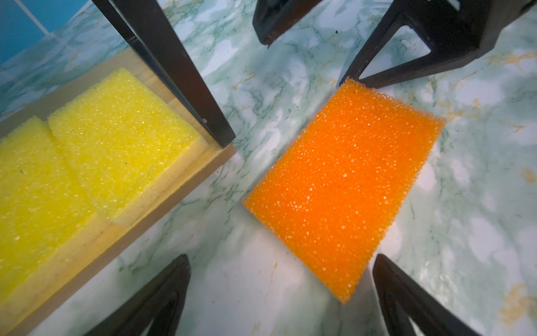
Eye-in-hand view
Q1. The gripper must shift which way to line up with the yellow sponge near [127, 142], left or right? Reply in plain English.
A1. The lateral correction needed for the yellow sponge near [127, 142] is to the left.

Q2. The black frame bar near [136, 18] is how far from the camera? Roughly is fine. Reply in plain English.
A2. From where the picture was taken, the black frame bar near [136, 18] is about 65 millimeters away.

Q3. Could you tell me the side and height adjustment to line the gripper up with the orange sponge near [327, 198]? Roughly is fine. Reply in plain English.
A3. For a straight-on approach to the orange sponge near [327, 198], shift the end effector 27 millimeters right and 22 millimeters up.

